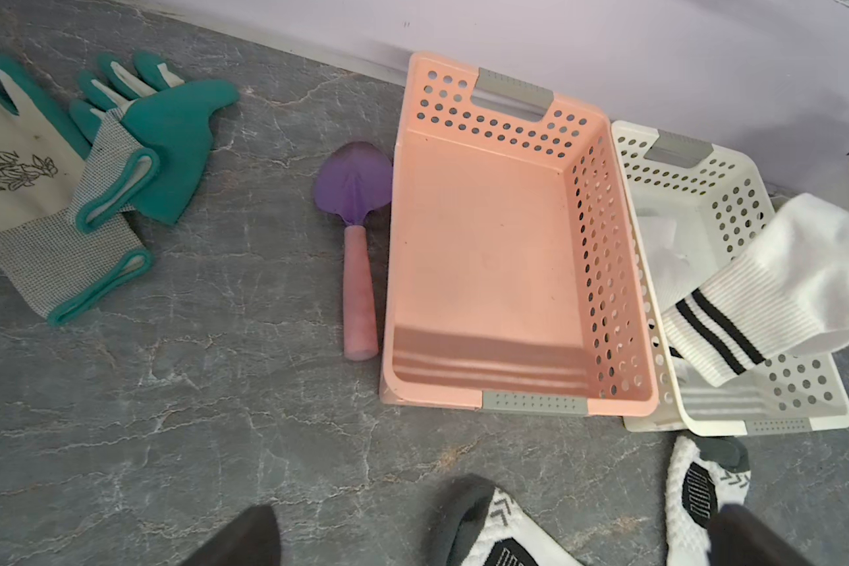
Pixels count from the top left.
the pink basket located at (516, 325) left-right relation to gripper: right
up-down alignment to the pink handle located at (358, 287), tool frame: down: 3.0 in
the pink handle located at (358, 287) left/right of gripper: left
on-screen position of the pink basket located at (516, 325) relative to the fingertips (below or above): above
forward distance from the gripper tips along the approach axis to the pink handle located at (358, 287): 9.8 in
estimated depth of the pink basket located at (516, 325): 16.3 in
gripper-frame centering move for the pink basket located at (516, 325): right: 1.2 in, then down: 5.3 in
